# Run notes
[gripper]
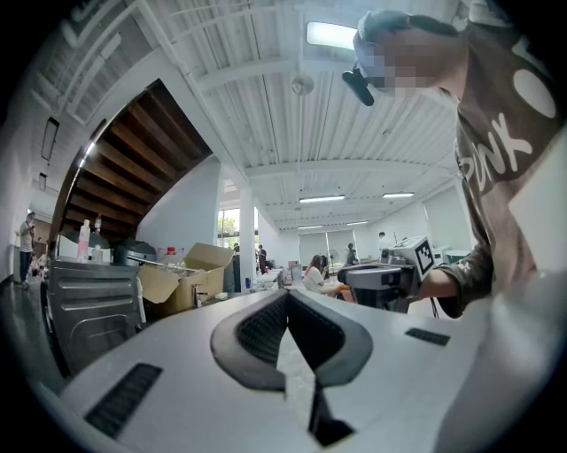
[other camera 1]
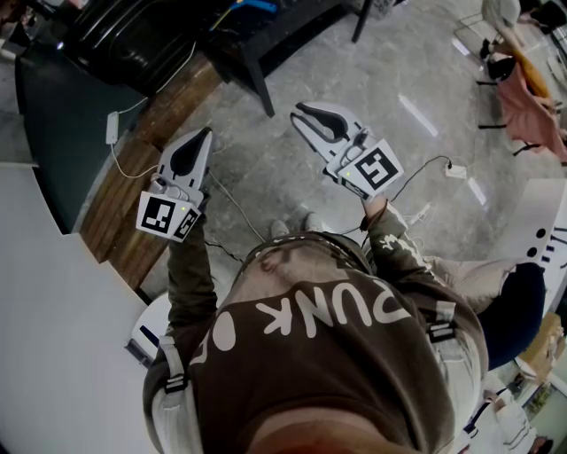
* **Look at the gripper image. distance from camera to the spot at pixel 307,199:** 3.31m
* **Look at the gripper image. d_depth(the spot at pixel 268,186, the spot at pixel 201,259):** 1.86m
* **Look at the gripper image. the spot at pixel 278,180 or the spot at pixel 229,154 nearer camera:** the spot at pixel 229,154
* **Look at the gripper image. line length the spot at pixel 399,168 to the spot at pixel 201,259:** 3.96m
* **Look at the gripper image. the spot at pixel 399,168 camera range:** 2.30m
